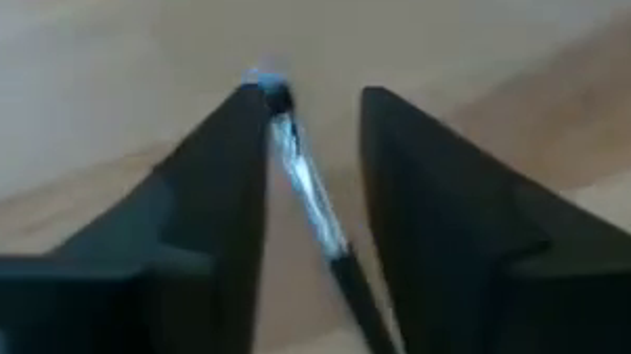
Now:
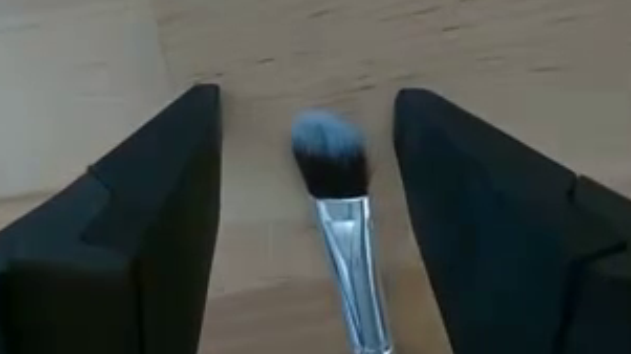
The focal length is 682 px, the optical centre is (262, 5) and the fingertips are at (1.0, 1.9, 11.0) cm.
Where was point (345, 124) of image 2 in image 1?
[278, 74]
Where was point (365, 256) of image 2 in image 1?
[310, 164]
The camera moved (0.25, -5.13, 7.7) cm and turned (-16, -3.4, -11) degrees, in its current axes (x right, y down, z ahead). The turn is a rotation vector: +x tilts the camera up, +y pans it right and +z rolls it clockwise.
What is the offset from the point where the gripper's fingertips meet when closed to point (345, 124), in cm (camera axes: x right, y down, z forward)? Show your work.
In image 1: (278, 74)
Lens distortion: small
Without the rotation = (278, 74) rotated by (16, 3.4, 11) degrees = (324, -111)
Parallax in y = -111 - 124 = -235 px
Pixels from centre = -111 - 5 = -116 px
Depth = (focal length · move down - pixels from centre · move ahead) / parallax = (682 · (-5.13) - (-116) · 7.7) / (-235) = (-3498.66 - (-893.2)) / (-235) = -2605.46 / (-235) = 11.1 cm
Right of the camera = (x - centre x) · depth / focal length = (345 - 262) · 11.1 / 682 = 1.4 cm
Down from the camera = (y - centre y) · depth / focal length = (124 - 5) · 11.1 / 682 = 1.9 cm
From the fingertips = (right, down, depth) - fingertips = (1.4, 1.9, 11.1) - (1.0, 1.9, 11.0) = (0.4, 0.0, 0.1) cm
Would closing now pinch that exact spot? yes
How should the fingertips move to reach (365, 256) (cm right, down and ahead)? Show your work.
In image 1: (310, 164)
Lens distortion: small
Without the rotation = (310, 164) rotated by (16, 3.4, 11) degrees = (337, -18)
Parallax in y = -18 - 256 = -274 px
Pixels from centre = -18 - 5 = -23 px
Depth = (focal length · move down - pixels from centre · move ahead) / parallax = (682 · (-5.13) - (-23) · 7.7) / (-274) = (-3498.66 - (-177.1)) / (-274) = -3321.56 / (-274) = 12.1 cm
Right of the camera = (x - centre x) · depth / focal length = (365 - 262) · 12.1 / 682 = 1.8 cm
Down from the camera = (y - centre y) · depth / focal length = (256 - 5) · 12.1 / 682 = 4.5 cm
From the fingertips = (right, down, depth) - fingertips = (1.8, 4.5, 12.1) - (1.0, 1.9, 11.0) = (0.8, 2.6, 1.1) cm
Would closing now pinch that exact spot? no
